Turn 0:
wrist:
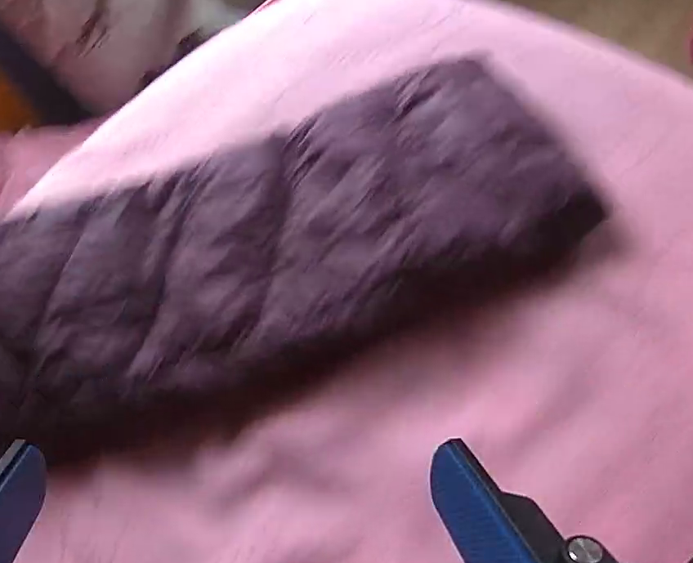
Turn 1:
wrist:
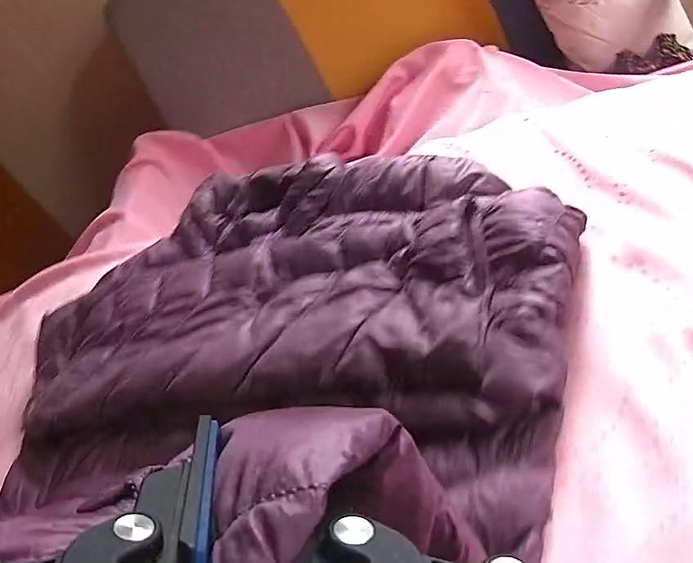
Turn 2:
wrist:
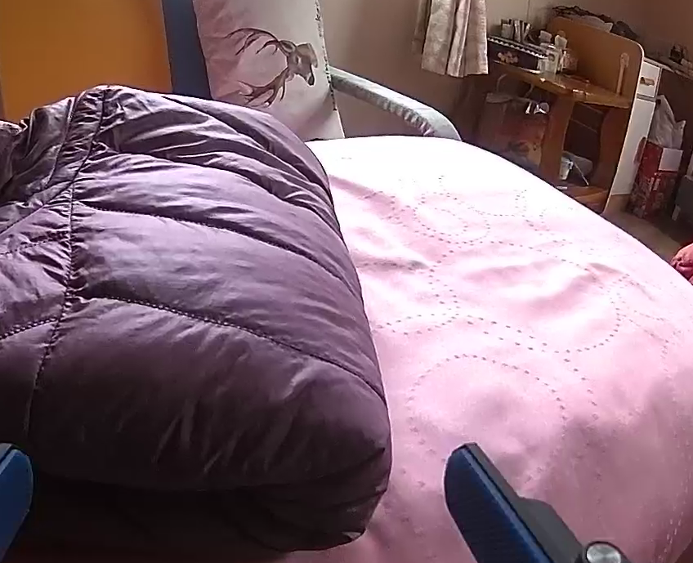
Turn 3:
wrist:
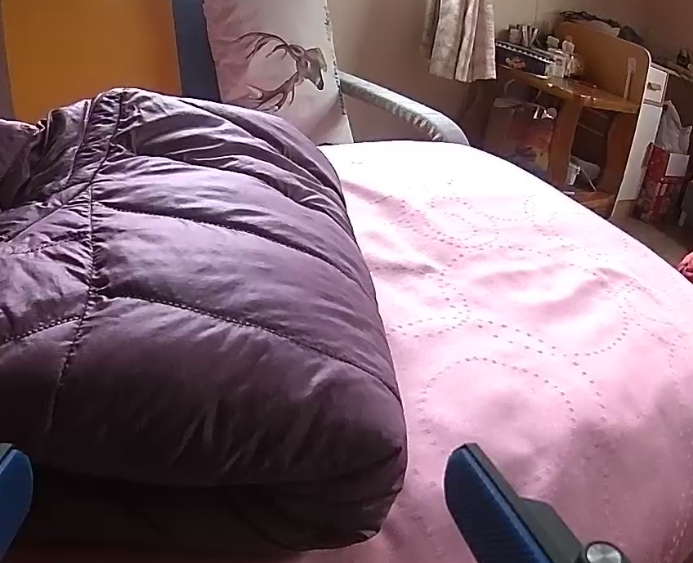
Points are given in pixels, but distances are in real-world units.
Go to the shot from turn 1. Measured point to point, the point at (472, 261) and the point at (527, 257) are 3.3 cm apart.
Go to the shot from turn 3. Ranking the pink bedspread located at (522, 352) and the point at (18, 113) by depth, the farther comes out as the point at (18, 113).
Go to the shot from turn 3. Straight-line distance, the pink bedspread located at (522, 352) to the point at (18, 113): 96.6 cm.
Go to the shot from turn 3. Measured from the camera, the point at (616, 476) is 28.9 cm away.
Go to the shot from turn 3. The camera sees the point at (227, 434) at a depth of 15.4 cm.
